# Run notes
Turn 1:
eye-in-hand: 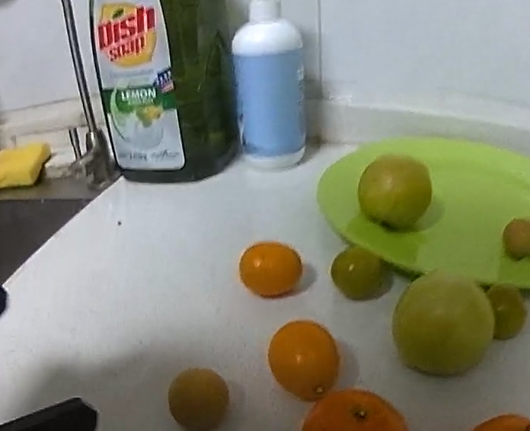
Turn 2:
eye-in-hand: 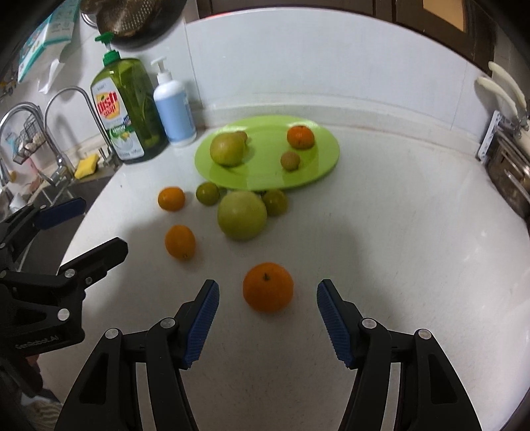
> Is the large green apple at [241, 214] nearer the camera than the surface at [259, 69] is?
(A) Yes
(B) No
A
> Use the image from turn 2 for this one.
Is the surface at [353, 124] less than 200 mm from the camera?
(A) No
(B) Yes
A
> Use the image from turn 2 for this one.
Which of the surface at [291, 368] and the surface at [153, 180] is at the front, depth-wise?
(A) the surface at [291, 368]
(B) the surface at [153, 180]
A
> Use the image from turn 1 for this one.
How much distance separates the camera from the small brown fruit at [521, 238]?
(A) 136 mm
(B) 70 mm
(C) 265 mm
C
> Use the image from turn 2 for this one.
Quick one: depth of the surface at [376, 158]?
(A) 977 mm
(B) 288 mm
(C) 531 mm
B
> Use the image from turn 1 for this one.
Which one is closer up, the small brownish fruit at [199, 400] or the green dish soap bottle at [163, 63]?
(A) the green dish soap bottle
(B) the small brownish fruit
B
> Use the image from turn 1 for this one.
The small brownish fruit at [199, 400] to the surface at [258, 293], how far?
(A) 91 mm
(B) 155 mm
A
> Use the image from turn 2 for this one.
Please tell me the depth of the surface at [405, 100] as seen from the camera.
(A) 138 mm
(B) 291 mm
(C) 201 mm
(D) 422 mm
B
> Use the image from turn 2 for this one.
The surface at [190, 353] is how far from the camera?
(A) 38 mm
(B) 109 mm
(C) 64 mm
C
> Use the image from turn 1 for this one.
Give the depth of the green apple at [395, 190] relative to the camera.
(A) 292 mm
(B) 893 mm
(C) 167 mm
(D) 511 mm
A
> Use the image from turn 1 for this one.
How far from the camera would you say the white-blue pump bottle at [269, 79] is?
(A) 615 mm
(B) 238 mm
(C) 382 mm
C
